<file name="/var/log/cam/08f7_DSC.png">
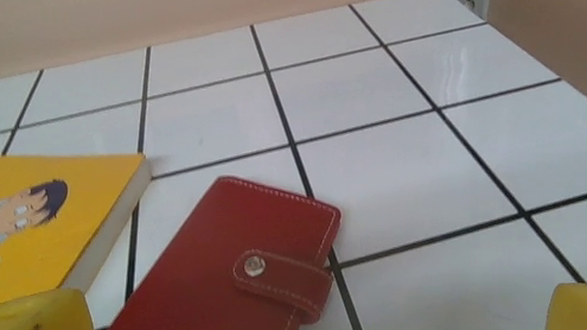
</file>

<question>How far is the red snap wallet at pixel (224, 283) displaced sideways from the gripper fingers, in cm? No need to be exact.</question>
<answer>left 4</answer>
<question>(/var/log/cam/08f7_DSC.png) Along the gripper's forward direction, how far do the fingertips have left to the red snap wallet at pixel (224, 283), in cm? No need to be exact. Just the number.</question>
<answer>9</answer>
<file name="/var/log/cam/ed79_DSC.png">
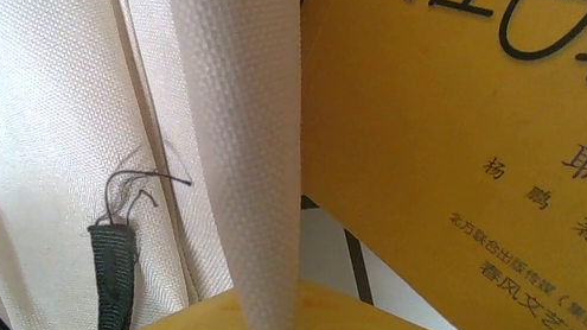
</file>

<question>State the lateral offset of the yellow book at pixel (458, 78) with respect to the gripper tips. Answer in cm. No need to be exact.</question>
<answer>right 3</answer>
